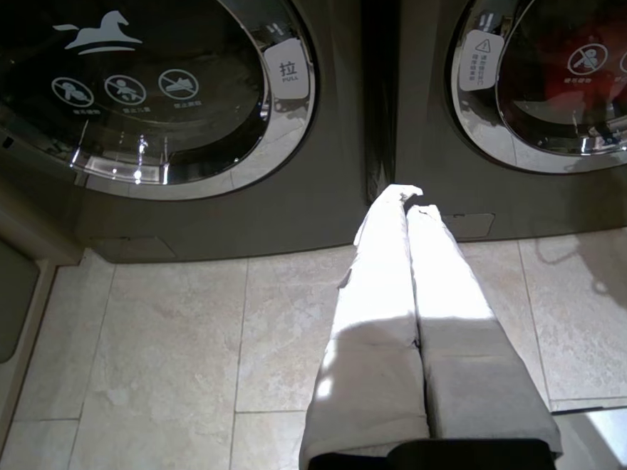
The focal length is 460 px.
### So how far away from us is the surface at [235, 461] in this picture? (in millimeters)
~987 millimetres

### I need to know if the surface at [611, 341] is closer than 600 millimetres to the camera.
No

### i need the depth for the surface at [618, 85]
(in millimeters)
~685 millimetres

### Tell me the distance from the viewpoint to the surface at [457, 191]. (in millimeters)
~940 millimetres

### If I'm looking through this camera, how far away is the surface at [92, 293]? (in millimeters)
~1219 millimetres

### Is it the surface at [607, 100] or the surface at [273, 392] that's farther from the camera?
The surface at [273, 392]

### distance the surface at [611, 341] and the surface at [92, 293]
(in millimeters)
~1239 millimetres

